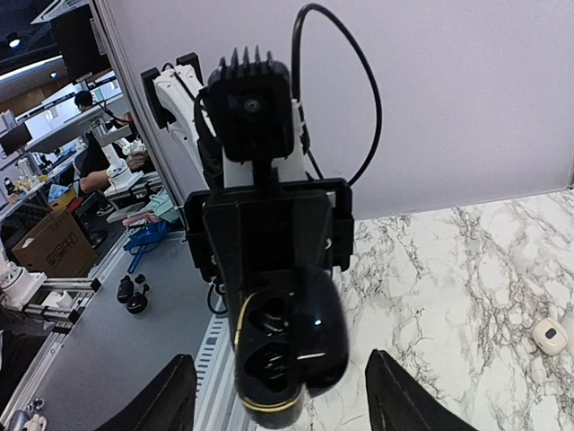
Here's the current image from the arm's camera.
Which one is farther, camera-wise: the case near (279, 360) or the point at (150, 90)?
the point at (150, 90)

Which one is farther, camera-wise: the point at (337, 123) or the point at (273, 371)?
the point at (337, 123)

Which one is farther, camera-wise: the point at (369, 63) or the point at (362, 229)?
the point at (362, 229)

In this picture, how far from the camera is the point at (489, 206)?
21.4 inches

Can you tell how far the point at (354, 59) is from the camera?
20.5 inches

